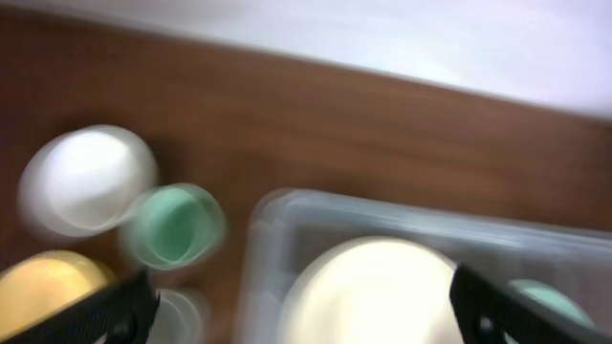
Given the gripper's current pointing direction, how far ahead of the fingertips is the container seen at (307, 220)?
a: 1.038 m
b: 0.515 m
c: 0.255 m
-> c
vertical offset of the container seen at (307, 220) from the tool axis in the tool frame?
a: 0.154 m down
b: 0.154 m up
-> a
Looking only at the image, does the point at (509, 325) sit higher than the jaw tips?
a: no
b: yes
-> a
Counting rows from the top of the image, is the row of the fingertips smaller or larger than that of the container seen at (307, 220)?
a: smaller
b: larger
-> b
